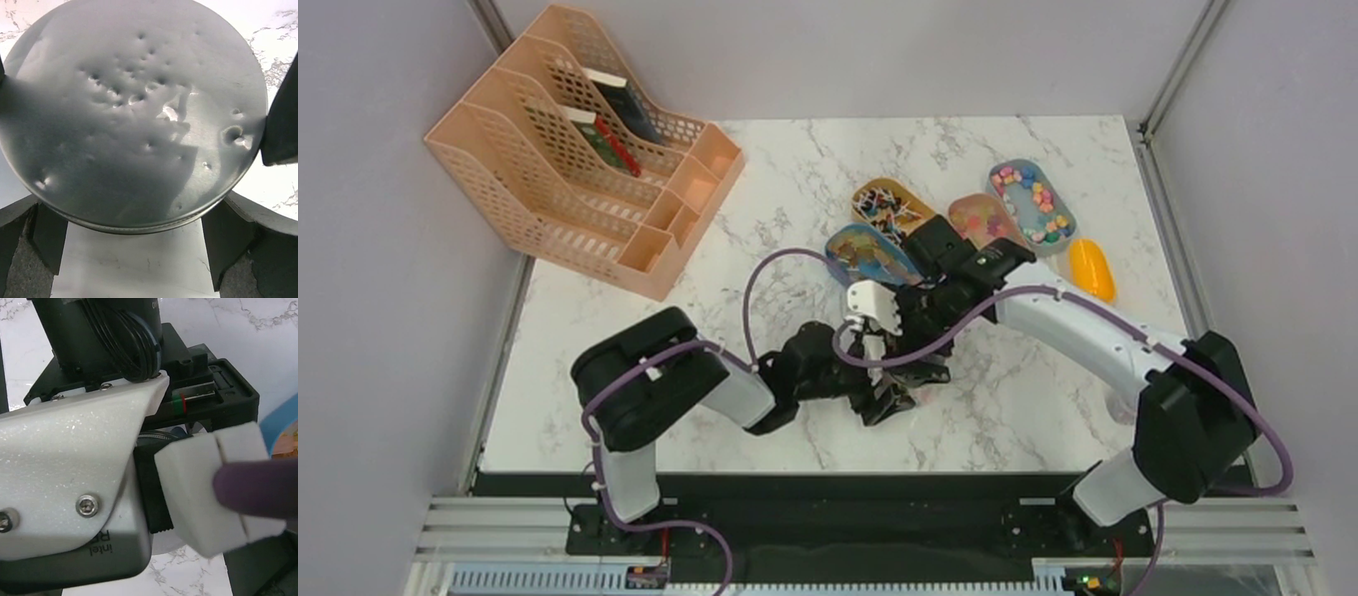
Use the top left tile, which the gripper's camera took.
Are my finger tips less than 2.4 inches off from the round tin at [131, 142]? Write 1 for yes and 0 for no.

0

